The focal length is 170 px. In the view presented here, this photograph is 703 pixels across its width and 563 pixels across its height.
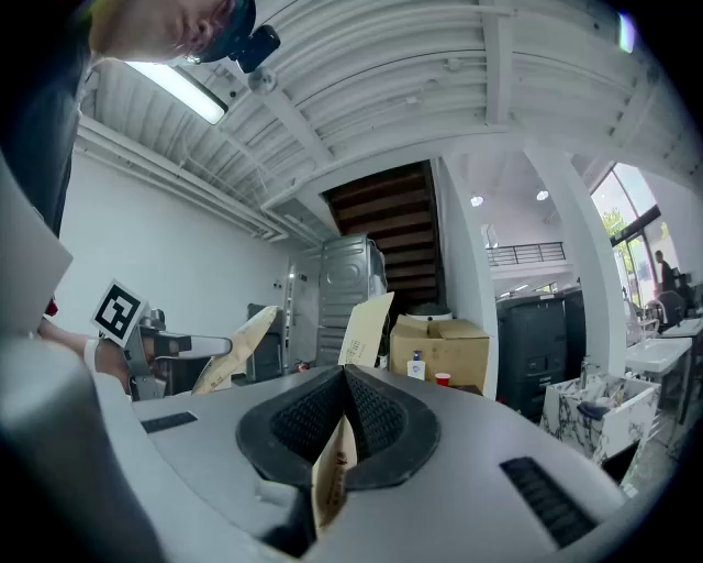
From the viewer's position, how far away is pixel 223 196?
1.537 metres

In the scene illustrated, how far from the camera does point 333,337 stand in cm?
134.2

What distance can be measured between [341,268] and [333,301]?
295mm

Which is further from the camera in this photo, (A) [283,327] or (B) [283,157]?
(A) [283,327]

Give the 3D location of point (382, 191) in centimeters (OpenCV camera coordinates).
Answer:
(37.4, -104.1, 176.9)

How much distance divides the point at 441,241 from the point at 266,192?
8.632 feet

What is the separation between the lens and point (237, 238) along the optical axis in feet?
6.883

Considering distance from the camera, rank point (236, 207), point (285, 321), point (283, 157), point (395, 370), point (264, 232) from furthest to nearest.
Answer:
point (285, 321), point (264, 232), point (236, 207), point (283, 157), point (395, 370)

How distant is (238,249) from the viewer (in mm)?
2108

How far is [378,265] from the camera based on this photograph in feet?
5.195

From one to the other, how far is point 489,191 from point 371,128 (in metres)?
4.533

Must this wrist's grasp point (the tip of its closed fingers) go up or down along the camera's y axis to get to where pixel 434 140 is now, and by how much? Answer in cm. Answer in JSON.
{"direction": "up", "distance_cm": 126.0}

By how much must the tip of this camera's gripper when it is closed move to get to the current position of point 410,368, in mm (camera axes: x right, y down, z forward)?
(316, 398, 666)

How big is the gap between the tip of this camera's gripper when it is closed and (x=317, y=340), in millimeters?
1396

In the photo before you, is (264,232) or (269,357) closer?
(269,357)

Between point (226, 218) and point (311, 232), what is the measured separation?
120.9cm

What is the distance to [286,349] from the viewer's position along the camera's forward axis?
2.497 m

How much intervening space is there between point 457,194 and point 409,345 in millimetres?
1209

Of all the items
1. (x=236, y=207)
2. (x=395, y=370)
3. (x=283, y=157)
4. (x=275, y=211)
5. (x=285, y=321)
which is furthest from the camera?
(x=285, y=321)

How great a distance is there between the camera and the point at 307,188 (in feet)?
5.483

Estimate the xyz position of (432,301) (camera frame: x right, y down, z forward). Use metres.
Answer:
(1.350, 0.335, 2.569)

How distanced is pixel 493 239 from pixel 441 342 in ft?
20.422

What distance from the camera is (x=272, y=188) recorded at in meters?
1.817

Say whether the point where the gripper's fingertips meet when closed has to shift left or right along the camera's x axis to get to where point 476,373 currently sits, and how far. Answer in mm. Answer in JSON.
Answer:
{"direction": "right", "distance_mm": 651}

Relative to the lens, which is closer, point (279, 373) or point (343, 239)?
point (343, 239)

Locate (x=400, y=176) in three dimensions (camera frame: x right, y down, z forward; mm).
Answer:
(541, -1142, 1587)

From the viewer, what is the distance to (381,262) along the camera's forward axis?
170.5 centimetres
